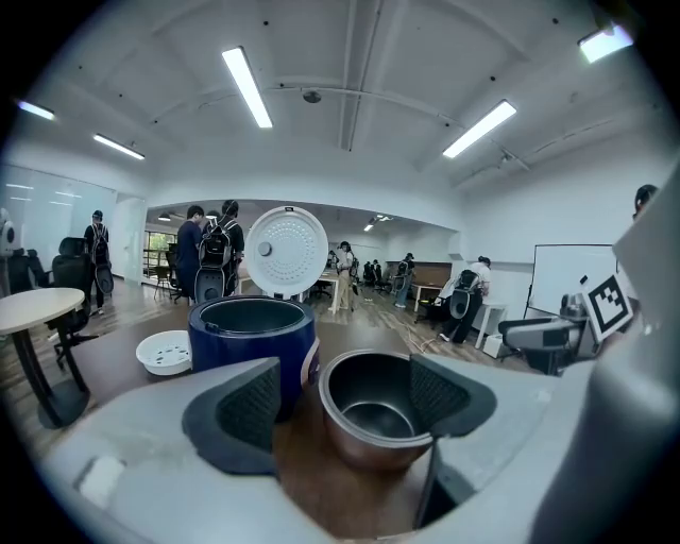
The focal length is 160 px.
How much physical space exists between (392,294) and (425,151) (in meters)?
4.556

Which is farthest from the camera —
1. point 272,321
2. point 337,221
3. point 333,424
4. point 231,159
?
point 337,221

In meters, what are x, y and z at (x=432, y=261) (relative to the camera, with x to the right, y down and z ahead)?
(2.392, -0.455, 4.194)

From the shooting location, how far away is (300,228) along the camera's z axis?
0.450 metres

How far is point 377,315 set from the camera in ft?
11.254

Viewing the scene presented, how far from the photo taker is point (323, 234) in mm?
434

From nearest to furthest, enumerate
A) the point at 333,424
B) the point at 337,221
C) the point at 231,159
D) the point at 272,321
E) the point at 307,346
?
the point at 333,424 → the point at 307,346 → the point at 272,321 → the point at 231,159 → the point at 337,221

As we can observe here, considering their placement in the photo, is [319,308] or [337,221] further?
[337,221]

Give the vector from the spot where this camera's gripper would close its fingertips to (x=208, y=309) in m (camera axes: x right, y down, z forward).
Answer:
(-0.320, 0.018, 0.184)

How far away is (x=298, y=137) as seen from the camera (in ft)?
8.428

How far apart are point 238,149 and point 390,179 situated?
3.263 metres

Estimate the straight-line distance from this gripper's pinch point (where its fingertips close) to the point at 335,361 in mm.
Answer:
221

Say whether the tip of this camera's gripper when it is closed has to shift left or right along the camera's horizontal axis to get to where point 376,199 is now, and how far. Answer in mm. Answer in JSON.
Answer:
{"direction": "right", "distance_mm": 554}

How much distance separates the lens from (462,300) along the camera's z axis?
7.126ft

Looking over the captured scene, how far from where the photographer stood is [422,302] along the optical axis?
3.293 metres

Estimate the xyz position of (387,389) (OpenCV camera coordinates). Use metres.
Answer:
(0.094, 0.263, 0.331)

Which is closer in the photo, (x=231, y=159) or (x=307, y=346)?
(x=307, y=346)

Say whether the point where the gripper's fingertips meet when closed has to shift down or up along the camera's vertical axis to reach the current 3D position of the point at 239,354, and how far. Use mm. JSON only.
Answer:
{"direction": "down", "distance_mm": 63}

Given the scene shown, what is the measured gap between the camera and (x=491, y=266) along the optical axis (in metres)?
2.422

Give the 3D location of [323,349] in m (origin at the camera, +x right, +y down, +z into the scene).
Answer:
(-0.091, 0.272, 0.583)

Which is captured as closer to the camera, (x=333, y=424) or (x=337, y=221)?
(x=333, y=424)

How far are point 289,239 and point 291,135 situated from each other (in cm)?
358.7

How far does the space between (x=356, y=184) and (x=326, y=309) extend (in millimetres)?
2614

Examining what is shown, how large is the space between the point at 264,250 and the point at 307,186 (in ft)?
9.541

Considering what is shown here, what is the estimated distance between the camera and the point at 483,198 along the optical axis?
8.140 ft

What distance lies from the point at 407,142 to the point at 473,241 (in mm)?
2349

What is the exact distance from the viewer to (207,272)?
1.369 meters
